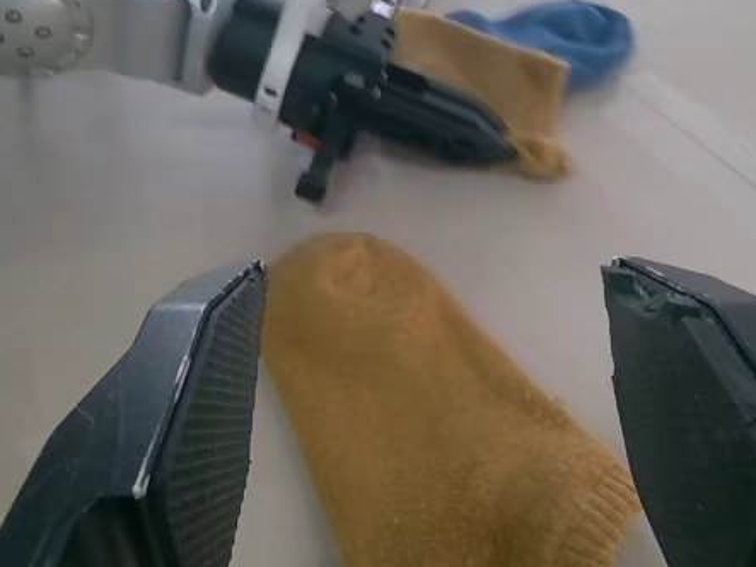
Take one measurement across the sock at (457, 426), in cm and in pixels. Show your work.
True span: about 7.7 cm
Opposite edges: (314, 479), (545, 394)
Apparent span = sqrt((545 - 314)^2 + (479 - 394)^2) = 246 px
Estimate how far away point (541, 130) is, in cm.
33.3
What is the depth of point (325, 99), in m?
0.286
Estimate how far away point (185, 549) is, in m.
0.063
